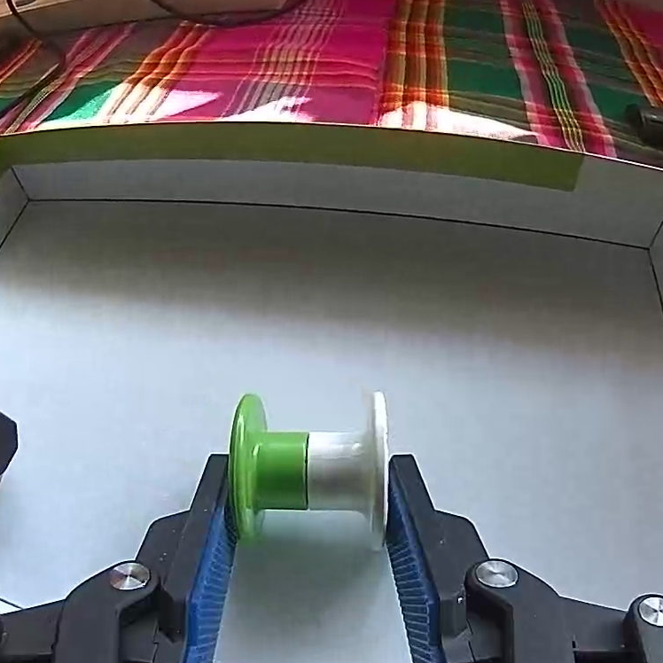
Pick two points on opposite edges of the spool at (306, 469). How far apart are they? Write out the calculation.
Physical span ≈ 2.9 cm
Edge pixels: (230, 469), (386, 469)
Apparent span = 386 - 230 = 156 px
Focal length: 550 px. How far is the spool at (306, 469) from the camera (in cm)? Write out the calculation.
Depth = focal length · physical span / apparent span = 550 · 2.9 / 156 = 10.2 cm
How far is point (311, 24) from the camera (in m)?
0.274
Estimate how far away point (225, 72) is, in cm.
24.6
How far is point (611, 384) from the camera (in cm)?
13.7
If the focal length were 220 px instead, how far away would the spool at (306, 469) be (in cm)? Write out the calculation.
Depth = focal length · physical span / apparent span = 220 · 2.9 / 156 = 4.1 cm
